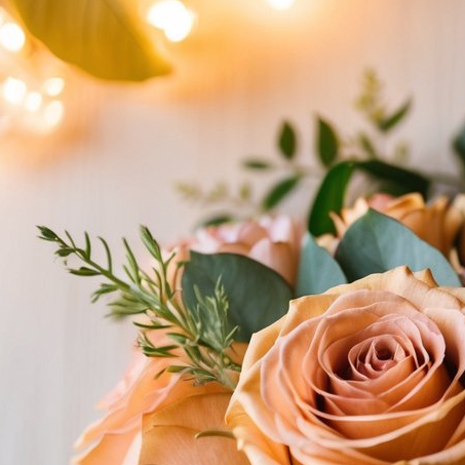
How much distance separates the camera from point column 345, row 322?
37.0 centimeters.
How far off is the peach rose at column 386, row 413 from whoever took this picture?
35.6 centimeters.
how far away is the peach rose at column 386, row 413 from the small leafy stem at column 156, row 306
7.0 centimeters.
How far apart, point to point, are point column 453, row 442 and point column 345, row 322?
4.3 centimeters.
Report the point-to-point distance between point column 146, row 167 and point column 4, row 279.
6.6 centimeters.
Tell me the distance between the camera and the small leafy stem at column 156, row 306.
38.2 centimeters.
